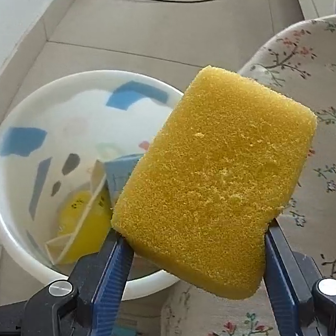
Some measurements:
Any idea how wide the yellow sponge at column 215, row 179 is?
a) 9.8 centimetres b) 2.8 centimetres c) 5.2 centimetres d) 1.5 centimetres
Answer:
c)
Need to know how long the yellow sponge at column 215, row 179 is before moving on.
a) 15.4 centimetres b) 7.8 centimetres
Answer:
b)
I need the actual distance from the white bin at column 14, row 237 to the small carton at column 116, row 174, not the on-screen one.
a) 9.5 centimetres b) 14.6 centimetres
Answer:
b)
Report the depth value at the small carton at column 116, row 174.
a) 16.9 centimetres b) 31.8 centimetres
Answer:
b)
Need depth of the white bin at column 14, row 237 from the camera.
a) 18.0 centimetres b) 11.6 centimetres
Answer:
a)
